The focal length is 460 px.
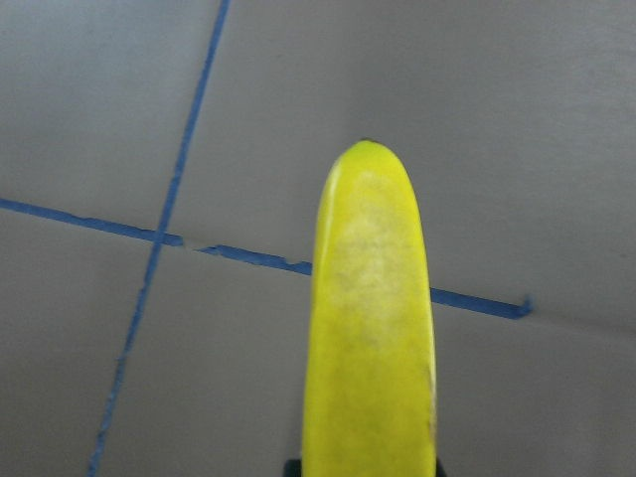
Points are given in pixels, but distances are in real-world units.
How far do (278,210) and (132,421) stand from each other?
0.218 metres

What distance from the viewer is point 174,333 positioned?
0.395 meters

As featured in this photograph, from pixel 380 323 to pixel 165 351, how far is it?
0.310 meters

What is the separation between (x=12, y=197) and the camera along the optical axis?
0.487 metres

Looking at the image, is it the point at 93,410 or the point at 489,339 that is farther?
the point at 93,410

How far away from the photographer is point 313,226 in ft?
1.241

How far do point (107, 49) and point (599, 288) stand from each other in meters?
0.513

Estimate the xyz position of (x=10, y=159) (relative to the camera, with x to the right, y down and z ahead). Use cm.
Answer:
(-33.8, -8.5, 50.1)

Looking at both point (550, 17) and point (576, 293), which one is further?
point (550, 17)

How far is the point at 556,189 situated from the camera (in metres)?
0.328

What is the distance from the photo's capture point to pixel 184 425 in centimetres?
37.4

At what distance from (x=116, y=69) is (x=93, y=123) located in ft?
0.207

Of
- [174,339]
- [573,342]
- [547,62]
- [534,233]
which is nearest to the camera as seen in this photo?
[573,342]

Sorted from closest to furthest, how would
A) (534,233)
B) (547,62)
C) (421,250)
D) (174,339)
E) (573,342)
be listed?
(421,250) → (573,342) → (534,233) → (547,62) → (174,339)

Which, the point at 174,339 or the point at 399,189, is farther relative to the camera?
the point at 174,339

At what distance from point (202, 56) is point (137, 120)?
9.1 centimetres

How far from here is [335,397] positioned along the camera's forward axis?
127 millimetres

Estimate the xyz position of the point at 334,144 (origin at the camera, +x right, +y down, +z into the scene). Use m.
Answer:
(0.013, -0.078, 0.388)

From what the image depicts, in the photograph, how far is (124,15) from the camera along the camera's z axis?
0.497 metres

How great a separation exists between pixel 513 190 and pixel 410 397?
0.254 meters

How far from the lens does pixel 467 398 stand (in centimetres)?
31.6

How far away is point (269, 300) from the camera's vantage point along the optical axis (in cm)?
37.5

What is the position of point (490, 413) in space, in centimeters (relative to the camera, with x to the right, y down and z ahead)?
(11.5, 12.0, 31.0)
